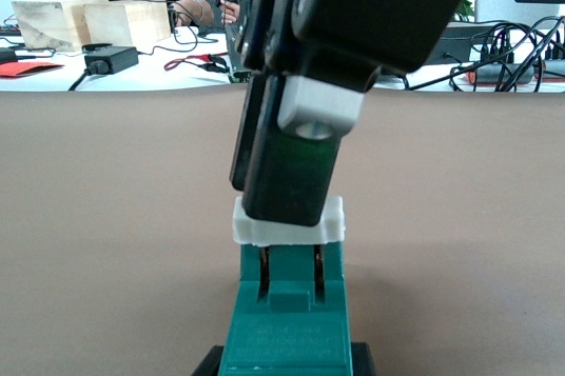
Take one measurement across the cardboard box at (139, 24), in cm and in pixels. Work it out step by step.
True size ≈ 19.8 cm
Opposite edges: (88, 24), (169, 24)
Size in the image = 169 − 88 = 81 px
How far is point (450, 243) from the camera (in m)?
0.245
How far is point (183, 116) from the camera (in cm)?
46.5
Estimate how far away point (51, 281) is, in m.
0.214
